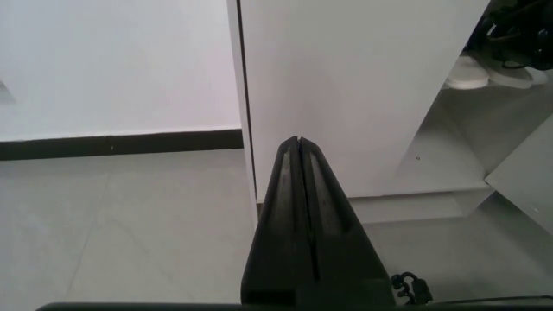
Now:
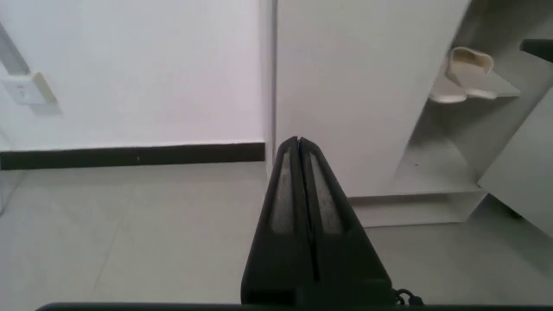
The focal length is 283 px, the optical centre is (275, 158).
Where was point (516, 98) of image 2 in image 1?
[541, 87]
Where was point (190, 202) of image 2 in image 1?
[169, 197]
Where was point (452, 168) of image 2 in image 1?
[459, 163]
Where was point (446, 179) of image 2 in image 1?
[452, 176]
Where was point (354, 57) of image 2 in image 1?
[347, 45]
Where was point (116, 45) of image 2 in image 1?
[64, 20]
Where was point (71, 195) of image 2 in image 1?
[39, 190]
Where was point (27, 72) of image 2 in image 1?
out of view
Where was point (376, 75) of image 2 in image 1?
[374, 67]
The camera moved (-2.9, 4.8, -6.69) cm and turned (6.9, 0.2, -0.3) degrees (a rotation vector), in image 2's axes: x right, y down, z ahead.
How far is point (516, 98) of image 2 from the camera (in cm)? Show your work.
Match in image 1: (541, 87)
Lens distortion: small
With the camera's turn undone = (541, 87) rotated by (-6.9, -0.2, 0.3) degrees = (534, 124)
Shift in y = 124 − 98 = 26 px
Pixels from centre = 124 − 158 = -34 px
Depth = (focal length × move down − pixels from centre × move ahead) ÷ shift = (283 × 4.8 − (-34) × (-6.69)) ÷ 26 = (1358.4 − 227.46) ÷ 26 = 1130.94 ÷ 26 = 43.5 cm
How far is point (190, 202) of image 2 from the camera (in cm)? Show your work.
Match in image 1: (169, 197)
Lens distortion: small
With the camera's turn undone = (169, 197) rotated by (-6.9, -0.2, 0.3) degrees = (165, 232)
Shift in y = 232 − 202 = 30 px
Pixels from centre = 232 − 158 = 74 px
Depth = (focal length × move down − pixels from centre × move ahead) ÷ shift = (283 × 4.8 − 74 × (-6.69)) ÷ 30 = (1358.4 − (-495.06)) ÷ 30 = 1853.46 ÷ 30 = 61.8 cm
